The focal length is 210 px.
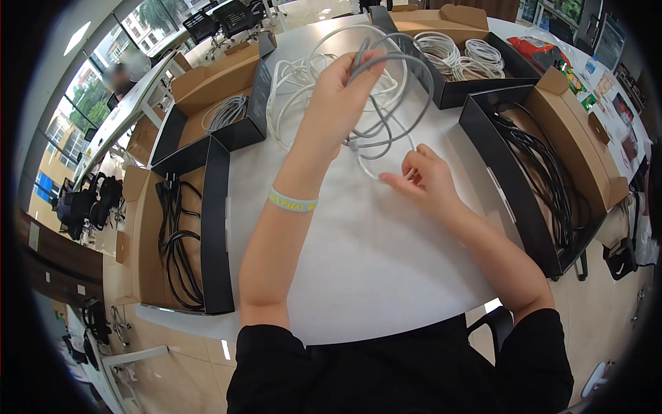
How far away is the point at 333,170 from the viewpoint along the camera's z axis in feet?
1.193

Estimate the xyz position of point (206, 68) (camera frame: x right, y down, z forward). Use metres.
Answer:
(-0.530, -0.484, 0.604)

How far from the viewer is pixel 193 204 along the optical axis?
37.7 centimetres

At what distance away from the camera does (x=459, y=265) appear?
0.269 meters

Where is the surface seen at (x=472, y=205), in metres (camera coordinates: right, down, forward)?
(0.219, 0.022, 0.304)

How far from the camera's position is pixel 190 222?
36.2 centimetres

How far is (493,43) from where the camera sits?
1.260 ft

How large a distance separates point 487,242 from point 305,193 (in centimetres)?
23.6

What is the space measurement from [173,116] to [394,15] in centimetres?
79.7

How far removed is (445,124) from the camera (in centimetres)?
37.0

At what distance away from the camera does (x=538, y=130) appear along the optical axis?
297 millimetres

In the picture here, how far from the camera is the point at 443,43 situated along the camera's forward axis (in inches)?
15.53

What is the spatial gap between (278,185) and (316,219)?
6.10 inches

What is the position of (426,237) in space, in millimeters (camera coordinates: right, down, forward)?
(128, 69, 298)

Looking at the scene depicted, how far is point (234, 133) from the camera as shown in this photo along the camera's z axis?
0.440 metres
